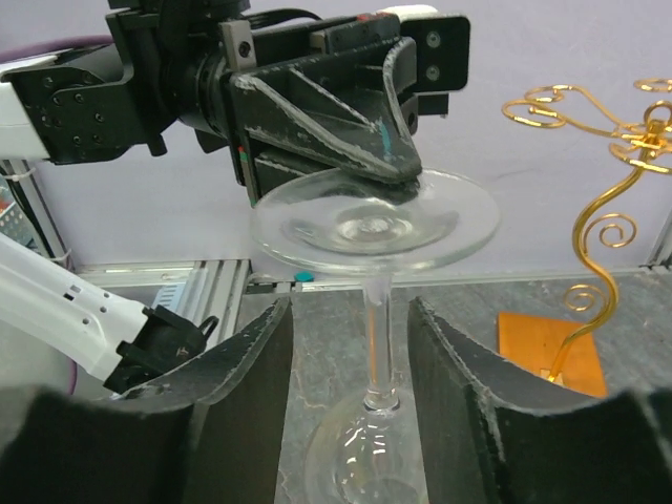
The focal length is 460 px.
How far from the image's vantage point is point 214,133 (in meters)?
0.266

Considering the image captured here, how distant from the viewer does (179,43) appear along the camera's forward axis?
0.246m

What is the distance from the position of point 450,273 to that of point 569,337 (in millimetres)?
252

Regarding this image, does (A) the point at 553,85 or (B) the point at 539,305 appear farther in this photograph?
(B) the point at 539,305

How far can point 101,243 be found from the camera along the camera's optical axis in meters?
0.741

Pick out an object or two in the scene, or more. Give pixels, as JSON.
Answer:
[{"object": "wine glass", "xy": [380, 336]}]

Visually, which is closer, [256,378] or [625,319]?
[256,378]

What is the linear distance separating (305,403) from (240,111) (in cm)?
42.3

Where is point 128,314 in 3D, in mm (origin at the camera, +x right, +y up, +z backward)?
(-192, -58, -427)

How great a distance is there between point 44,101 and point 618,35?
2.117ft

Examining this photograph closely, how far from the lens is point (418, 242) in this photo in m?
0.112

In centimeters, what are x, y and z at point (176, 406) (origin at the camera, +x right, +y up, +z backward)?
(-2.2, -2.1, -6.3)

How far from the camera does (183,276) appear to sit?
73.1 centimetres

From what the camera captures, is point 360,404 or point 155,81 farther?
point 360,404

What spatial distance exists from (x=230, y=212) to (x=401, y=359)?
0.345m

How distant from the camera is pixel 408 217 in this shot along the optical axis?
12.3cm

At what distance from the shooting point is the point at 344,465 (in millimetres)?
469

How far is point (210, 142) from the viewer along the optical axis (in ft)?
0.966
